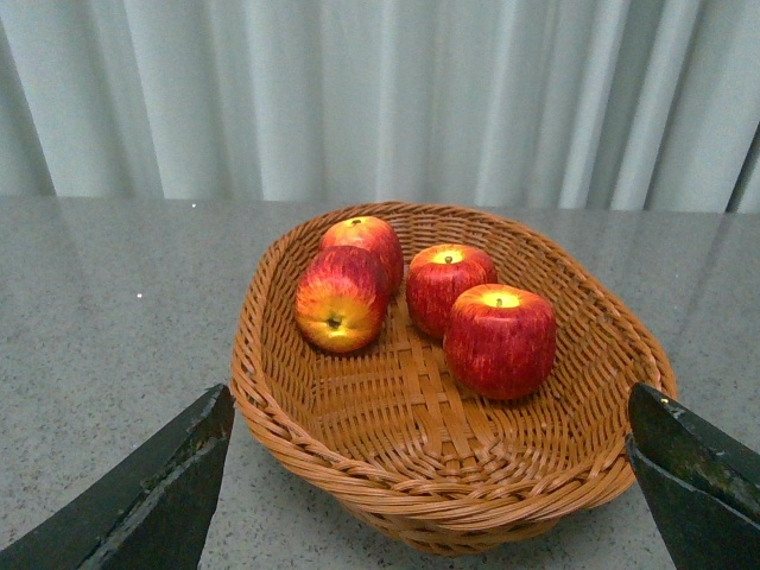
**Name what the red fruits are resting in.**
In the wicker basket

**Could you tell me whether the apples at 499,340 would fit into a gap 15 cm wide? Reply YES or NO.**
YES

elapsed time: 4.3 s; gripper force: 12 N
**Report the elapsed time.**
The elapsed time is 4.3 s.

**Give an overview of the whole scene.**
A brown woven basket holding four red and yellow apples sits on a speckled grey surface. A pale, pleated curtain hangs behind it, and two dark gripper fingers reach in from the lower corners.

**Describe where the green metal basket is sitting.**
The basket is brown wicker rather than green metal, and it sits on a grey speckled surface.

